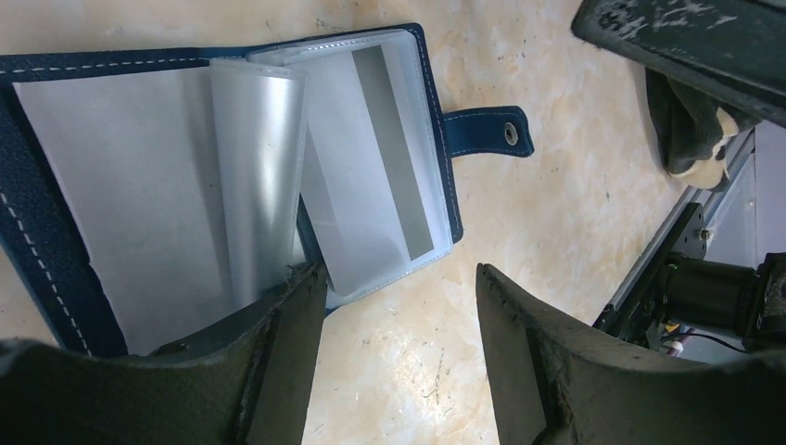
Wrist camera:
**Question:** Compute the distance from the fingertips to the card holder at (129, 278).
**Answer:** 8.5 cm

